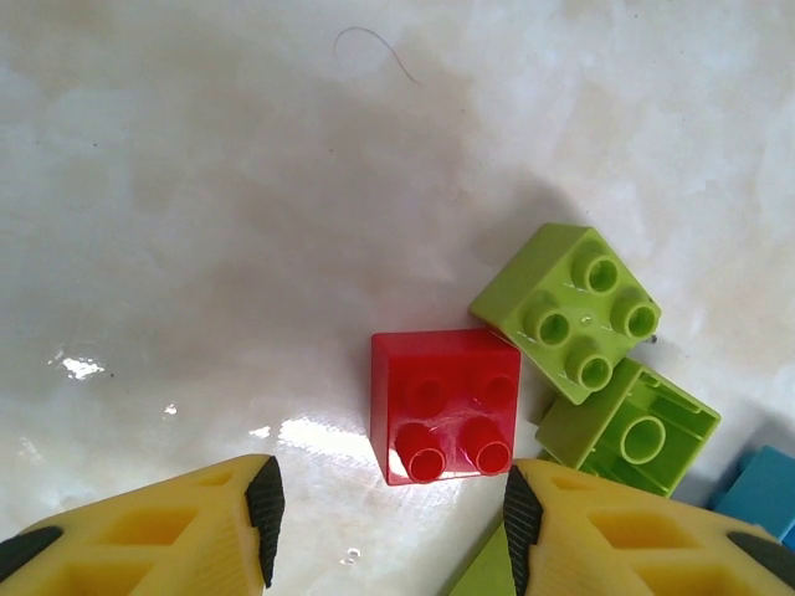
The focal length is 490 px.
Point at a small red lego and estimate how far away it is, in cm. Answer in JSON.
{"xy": [445, 385], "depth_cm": 10.9}
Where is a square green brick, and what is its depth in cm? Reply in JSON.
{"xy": [569, 304], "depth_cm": 11.2}
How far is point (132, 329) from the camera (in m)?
0.11
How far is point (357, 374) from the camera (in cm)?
12.4
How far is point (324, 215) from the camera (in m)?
0.11
